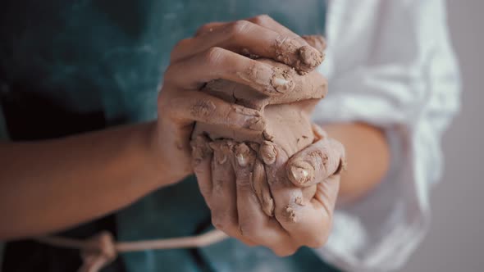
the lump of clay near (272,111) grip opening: 11.2 centimetres
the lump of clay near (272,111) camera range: 56.1 centimetres
